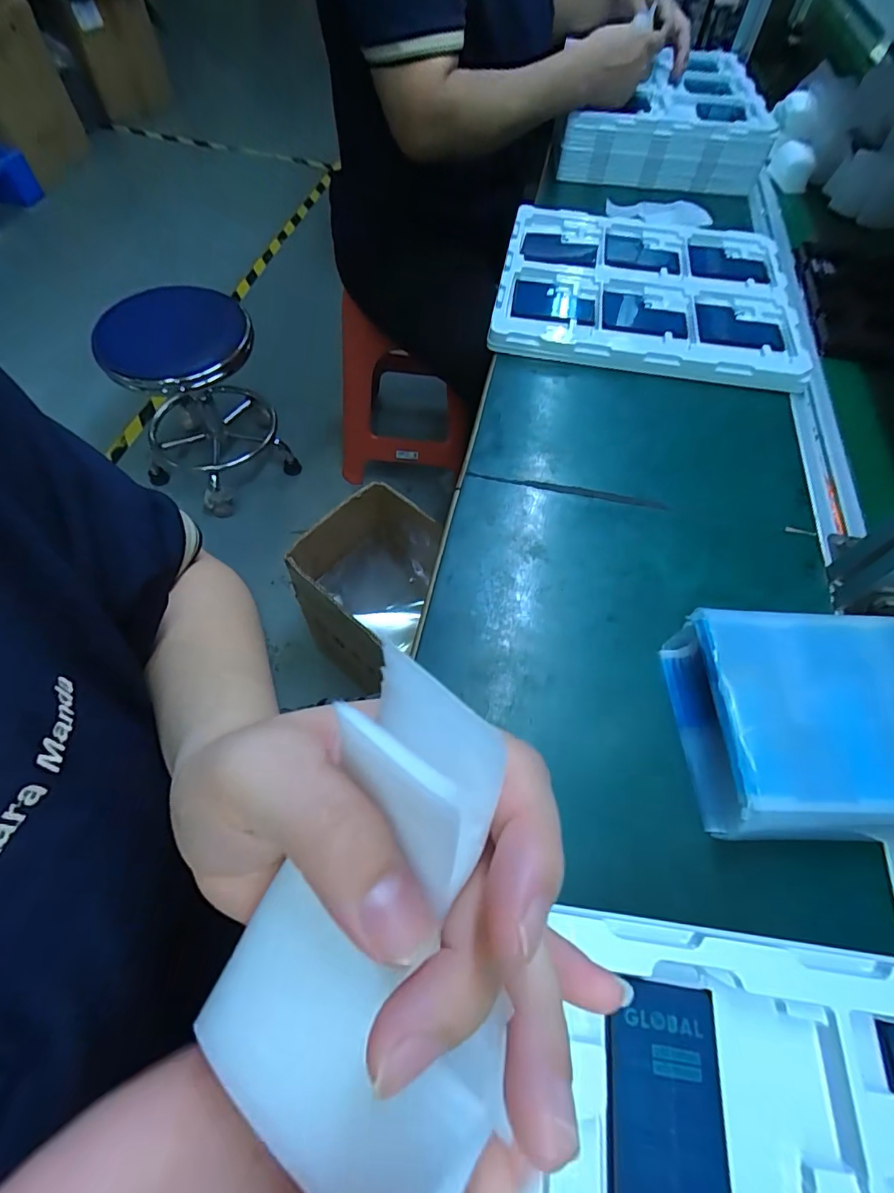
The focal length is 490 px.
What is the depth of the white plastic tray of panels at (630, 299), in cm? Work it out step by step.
Endpoints: (491, 315), (811, 358)
Real size ≈ 36.8 cm
Size in pixels = √((811 − 491)² + (358 − 315)²) = 323 px
Depth = focal length × real size ÷ size in pixels = 490 × 36.8 ÷ 323 = 55.8 cm
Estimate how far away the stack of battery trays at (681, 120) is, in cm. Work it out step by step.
Endpoints: (566, 119), (776, 136)
Real size ≈ 31.9 cm
Size in pixels = √((776 − 566)² + (136 − 119)²) = 211 px
Depth = focal length × real size ÷ size in pixels = 490 × 31.9 ÷ 211 = 74.1 cm
